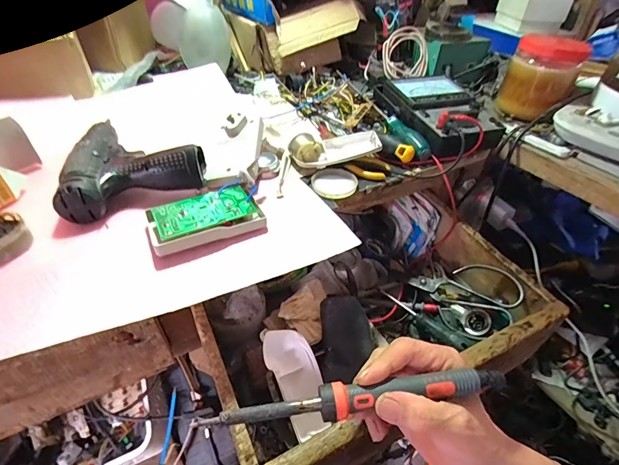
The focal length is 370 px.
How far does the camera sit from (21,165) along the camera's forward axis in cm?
45.5

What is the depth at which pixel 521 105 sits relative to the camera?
1.826 ft

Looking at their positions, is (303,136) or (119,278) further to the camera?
(303,136)

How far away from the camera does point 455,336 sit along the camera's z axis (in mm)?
451

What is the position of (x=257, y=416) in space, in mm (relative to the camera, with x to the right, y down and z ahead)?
(-37, 132, 263)

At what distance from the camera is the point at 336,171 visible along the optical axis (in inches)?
18.49

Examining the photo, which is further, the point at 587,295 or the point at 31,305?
the point at 587,295

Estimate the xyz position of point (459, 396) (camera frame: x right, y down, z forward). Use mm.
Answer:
(113, 124, 276)

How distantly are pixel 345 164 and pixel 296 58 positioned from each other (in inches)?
11.21

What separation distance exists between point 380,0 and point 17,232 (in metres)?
0.646

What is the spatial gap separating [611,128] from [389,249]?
0.326 m

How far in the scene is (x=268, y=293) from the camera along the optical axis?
0.528 meters

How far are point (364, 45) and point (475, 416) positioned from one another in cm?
66.2

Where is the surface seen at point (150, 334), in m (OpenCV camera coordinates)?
(-0.189, 0.122, 0.439)

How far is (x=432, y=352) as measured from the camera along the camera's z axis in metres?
0.293

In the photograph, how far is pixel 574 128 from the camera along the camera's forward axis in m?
0.480

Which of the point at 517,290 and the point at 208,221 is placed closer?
the point at 208,221

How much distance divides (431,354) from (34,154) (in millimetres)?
509

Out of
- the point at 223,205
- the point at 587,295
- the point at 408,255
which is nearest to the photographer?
the point at 223,205

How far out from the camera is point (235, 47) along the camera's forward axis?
0.712 m

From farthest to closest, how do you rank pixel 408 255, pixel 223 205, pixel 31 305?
pixel 408 255 > pixel 223 205 > pixel 31 305

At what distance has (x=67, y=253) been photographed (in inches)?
14.09

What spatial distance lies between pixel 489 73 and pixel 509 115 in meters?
0.155
